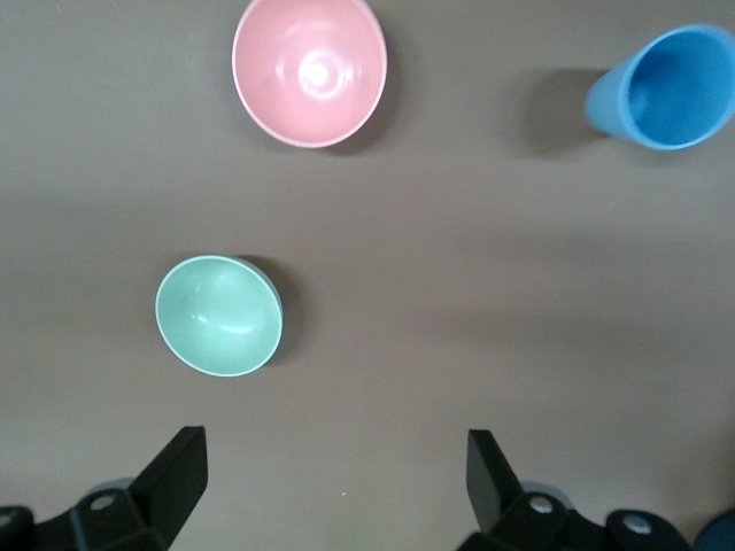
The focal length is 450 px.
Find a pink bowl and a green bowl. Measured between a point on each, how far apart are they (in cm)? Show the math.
Pink bowl: pixel (310, 57), depth ≈ 42.0 cm
Green bowl: pixel (218, 304), depth ≈ 50.8 cm
Offset in the image plane ≈ 26.7 cm
Depth offset = 50.8 - 42.0 = 8.8 cm
Total distance = √(offset in the image plane² + depth offset²) = √(26.7² + 8.8²) = 28.1 cm
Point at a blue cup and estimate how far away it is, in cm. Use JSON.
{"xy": [667, 98], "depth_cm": 38.5}
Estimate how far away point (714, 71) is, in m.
0.333
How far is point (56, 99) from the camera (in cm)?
46.1
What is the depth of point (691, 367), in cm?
49.0
